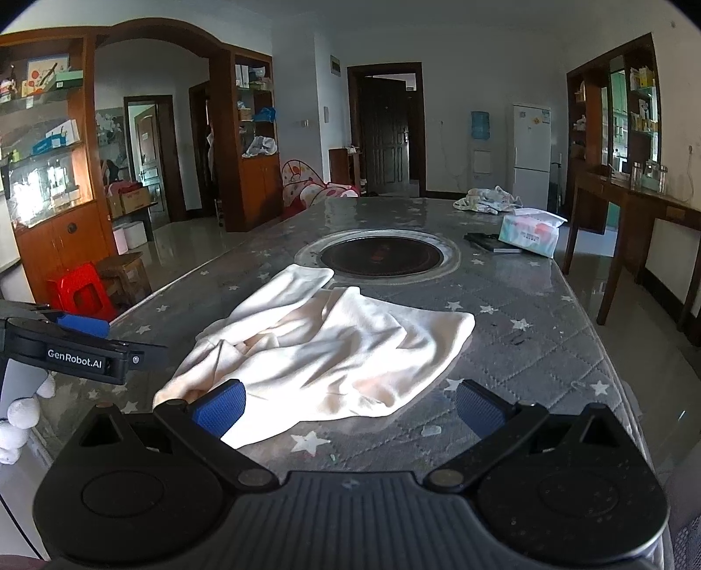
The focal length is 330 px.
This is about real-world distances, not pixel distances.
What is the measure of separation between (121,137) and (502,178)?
202.41 inches

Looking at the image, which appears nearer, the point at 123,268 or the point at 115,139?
the point at 123,268

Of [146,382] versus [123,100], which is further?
[123,100]

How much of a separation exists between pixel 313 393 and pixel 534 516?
0.736ft

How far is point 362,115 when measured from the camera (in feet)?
13.813

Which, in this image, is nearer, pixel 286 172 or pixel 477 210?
pixel 477 210

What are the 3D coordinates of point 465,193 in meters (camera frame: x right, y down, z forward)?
(1.565, -1.489, 4.067)

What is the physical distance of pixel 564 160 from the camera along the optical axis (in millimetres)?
3295

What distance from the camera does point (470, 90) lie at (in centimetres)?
337.4

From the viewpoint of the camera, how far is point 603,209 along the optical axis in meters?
2.883

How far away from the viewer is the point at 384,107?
13.393 feet

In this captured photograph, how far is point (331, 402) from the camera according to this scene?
0.825 ft

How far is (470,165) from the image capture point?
3.863 meters

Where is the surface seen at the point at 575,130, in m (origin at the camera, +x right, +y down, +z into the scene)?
(2.903, -2.228, 3.001)

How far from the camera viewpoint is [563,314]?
37.6 cm

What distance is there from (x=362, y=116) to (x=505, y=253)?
4.493 m

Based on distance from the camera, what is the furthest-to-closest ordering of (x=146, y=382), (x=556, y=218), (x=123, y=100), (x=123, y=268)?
(x=123, y=100) > (x=123, y=268) > (x=556, y=218) > (x=146, y=382)

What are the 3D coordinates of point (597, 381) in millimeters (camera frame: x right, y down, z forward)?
(257, 81, 259)

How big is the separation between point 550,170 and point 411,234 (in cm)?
382.8

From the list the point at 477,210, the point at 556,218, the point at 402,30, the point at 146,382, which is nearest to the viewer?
the point at 146,382

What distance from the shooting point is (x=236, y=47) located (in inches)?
99.86

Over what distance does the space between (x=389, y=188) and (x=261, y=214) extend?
2018 mm

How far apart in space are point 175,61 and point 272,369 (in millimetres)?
5193
